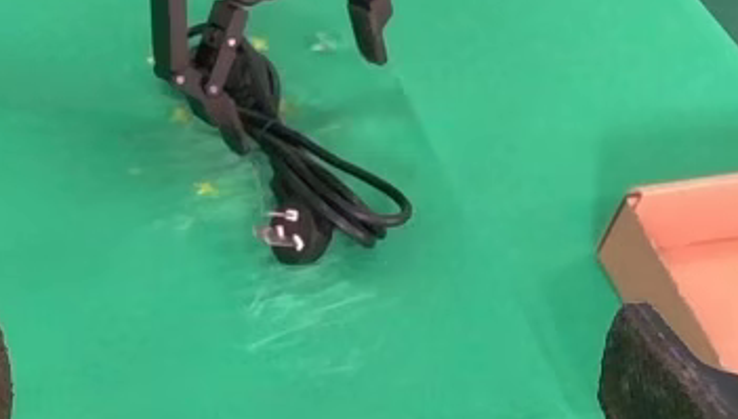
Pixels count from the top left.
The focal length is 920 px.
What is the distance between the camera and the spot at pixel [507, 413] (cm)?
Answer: Roughly 44.3 cm
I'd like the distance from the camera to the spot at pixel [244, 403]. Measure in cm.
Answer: Roughly 41.7 cm
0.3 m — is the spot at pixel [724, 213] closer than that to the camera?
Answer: No
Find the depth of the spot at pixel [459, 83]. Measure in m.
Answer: Roughly 0.608 m
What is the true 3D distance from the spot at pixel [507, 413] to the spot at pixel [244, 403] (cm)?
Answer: Roughly 12.5 cm
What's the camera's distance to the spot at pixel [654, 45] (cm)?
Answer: Roughly 67.4 cm
